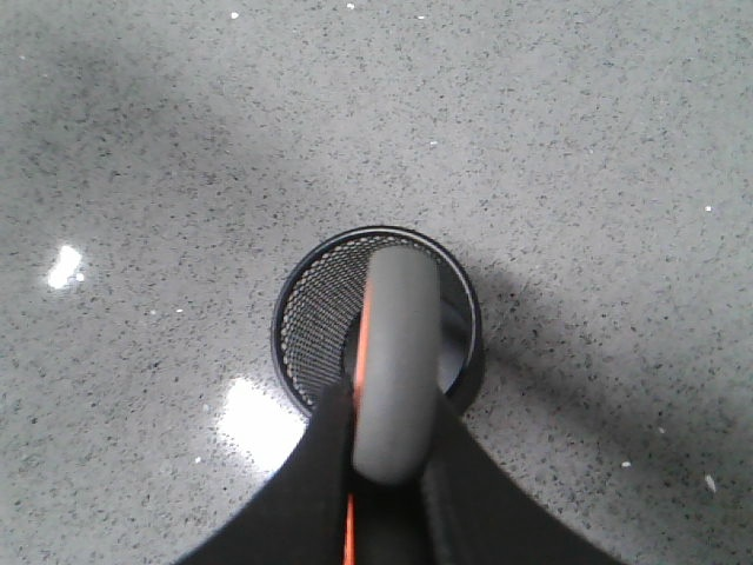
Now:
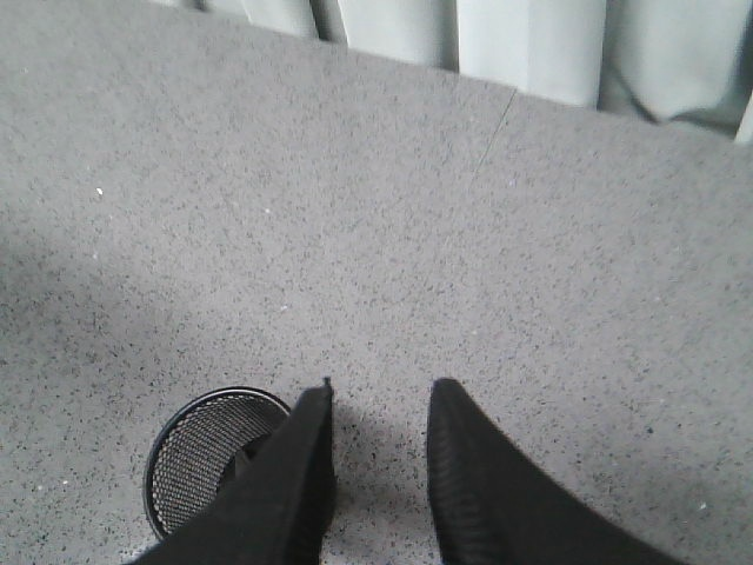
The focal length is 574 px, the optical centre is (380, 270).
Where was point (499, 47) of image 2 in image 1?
out of view
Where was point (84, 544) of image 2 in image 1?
[197, 378]
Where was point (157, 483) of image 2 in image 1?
[286, 331]
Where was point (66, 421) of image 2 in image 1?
[181, 246]
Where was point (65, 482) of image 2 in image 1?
[179, 310]
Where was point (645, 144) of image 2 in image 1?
out of view
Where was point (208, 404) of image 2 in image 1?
[349, 244]
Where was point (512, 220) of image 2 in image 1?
out of view
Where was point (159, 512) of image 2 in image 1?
[287, 364]
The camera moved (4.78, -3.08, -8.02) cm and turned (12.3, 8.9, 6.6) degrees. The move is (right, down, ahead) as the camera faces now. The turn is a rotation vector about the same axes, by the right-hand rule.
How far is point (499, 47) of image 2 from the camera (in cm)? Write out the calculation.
Match in image 1: out of view, so can't triangulate
Depth ~ 49.9 cm
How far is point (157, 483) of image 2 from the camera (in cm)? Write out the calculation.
Match in image 1: (286, 331)
Lens distortion: small
With the camera's turn undone = (286, 331) rotated by (-12.3, -8.9, -6.6) degrees = (200, 483)
Parallax in x = 200 - 157 = 43 px
Pixels from centre = 200 - 380 = -180 px
Depth = (focal length * move right - pixels from centre * move ahead) / parallax = (574 * 4.78 - (-180) * (-8.02)) / 43 = (2743.72 - 1443.6) / 43 = 1300.12 / 43 = 30.2 cm
